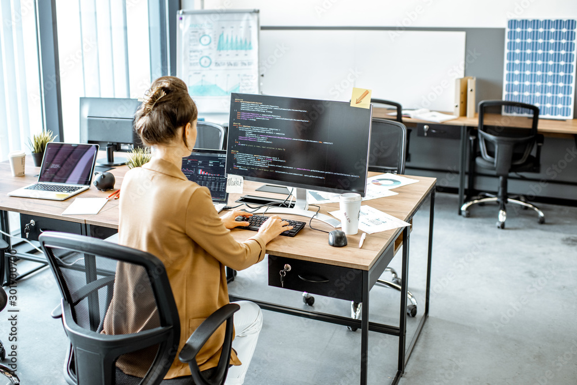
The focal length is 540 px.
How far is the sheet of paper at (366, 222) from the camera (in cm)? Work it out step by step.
Endpoints: (329, 212), (410, 225)
True size ~ 32.6 cm
Size in pixels = sqrt((410 - 329)**2 + (225 - 212)**2) = 82 px
Depth = focal length * true size / size in pixels = 540 * 32.6 / 82 = 214.7 cm
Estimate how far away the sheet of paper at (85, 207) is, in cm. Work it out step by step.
Endpoints: (61, 214), (108, 198)
True size ~ 21.3 cm
Size in pixels = sqrt((108 - 61)**2 + (214 - 198)**2) = 50 px
Depth = focal length * true size / size in pixels = 540 * 21.3 / 50 = 230.0 cm
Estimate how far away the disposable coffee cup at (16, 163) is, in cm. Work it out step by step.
Endpoints: (16, 150), (16, 176)
True size ~ 13.6 cm
Size in pixels = 176 - 150 = 26 px
Depth = focal length * true size / size in pixels = 540 * 13.6 / 26 = 282.5 cm
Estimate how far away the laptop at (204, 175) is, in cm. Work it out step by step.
Endpoints: (219, 150), (219, 211)
True size ~ 27.0 cm
Size in pixels = 211 - 150 = 61 px
Depth = focal length * true size / size in pixels = 540 * 27.0 / 61 = 239.0 cm
